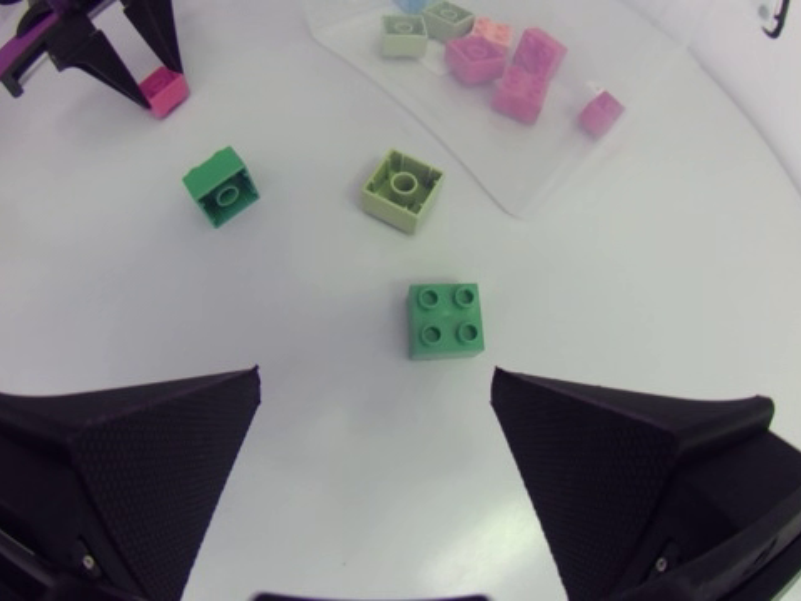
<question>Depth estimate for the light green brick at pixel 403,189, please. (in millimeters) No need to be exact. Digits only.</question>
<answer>194</answer>
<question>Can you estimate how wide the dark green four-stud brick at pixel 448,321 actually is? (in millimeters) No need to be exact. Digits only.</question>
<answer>33</answer>
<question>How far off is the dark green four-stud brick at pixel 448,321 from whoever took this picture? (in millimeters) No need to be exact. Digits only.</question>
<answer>164</answer>
